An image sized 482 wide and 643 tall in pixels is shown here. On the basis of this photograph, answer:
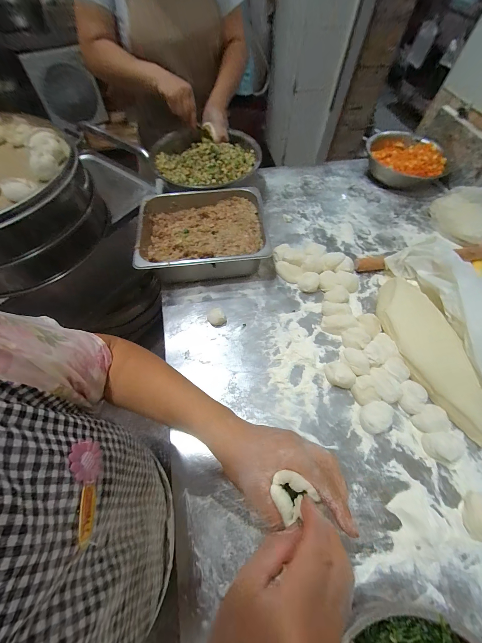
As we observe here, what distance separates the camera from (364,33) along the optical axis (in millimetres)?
1384

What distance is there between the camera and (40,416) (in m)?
0.213

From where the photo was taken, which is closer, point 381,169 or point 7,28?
point 381,169

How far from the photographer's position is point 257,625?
0.514 ft

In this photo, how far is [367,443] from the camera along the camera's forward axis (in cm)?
46.2

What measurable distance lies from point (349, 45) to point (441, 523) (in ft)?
7.153

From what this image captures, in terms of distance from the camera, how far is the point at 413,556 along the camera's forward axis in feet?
1.266

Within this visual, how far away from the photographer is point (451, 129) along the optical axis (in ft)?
2.691

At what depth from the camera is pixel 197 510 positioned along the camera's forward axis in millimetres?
430

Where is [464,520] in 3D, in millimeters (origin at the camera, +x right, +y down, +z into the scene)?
(367, 326, 405)

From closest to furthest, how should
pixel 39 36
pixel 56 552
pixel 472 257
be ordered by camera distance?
1. pixel 56 552
2. pixel 472 257
3. pixel 39 36

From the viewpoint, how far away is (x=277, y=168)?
927mm

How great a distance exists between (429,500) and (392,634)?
7.76 inches

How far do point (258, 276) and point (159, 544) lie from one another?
1.824 feet

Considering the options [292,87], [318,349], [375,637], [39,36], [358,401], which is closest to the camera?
[375,637]

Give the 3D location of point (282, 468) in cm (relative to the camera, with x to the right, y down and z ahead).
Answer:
(3.8, 13.7, 23.0)

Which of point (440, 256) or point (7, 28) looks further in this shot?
point (7, 28)

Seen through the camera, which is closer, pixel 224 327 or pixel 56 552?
pixel 56 552

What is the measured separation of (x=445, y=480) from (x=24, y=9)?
2366mm

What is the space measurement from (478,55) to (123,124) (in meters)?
1.777

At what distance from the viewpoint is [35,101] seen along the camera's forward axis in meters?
1.614

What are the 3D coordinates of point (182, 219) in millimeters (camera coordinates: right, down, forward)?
(-167, -290, 706)

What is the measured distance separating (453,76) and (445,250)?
68.9 cm
